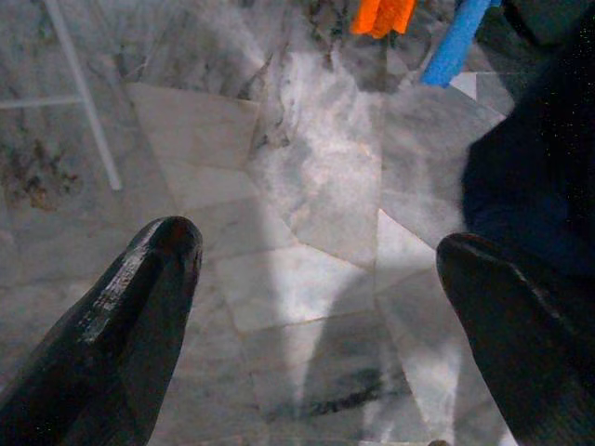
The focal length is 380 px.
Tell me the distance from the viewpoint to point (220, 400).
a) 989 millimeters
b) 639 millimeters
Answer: b
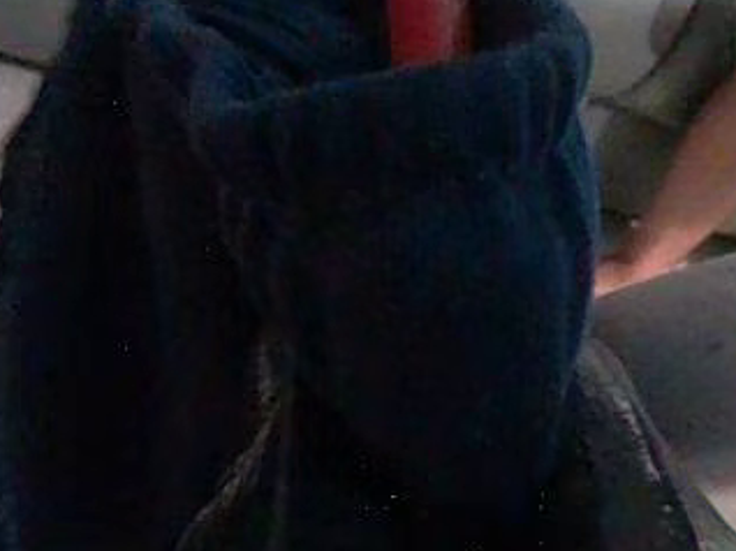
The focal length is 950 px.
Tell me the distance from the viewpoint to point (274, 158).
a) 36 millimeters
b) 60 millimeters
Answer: b
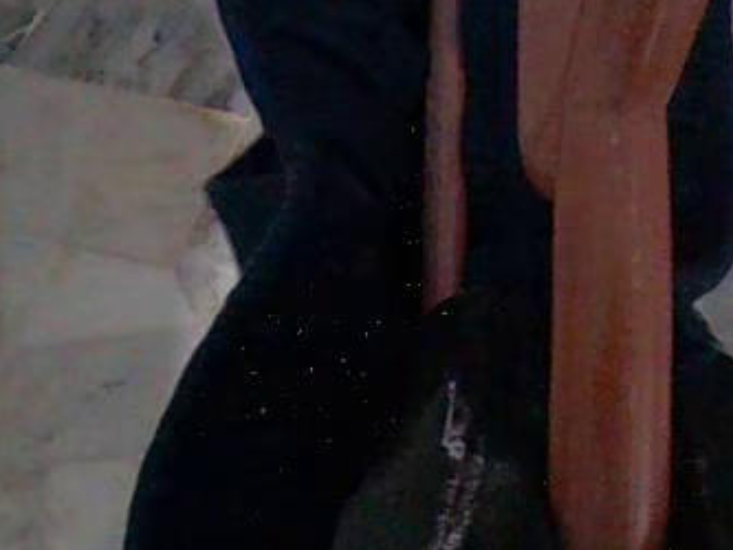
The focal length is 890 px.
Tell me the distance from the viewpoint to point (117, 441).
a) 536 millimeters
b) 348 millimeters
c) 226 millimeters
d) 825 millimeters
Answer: d
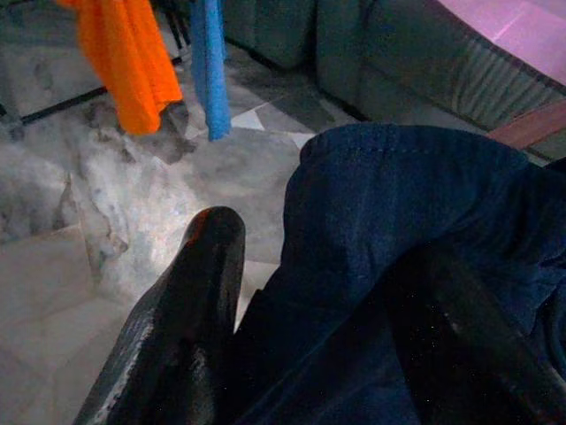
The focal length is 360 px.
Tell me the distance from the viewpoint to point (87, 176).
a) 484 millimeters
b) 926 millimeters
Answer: b
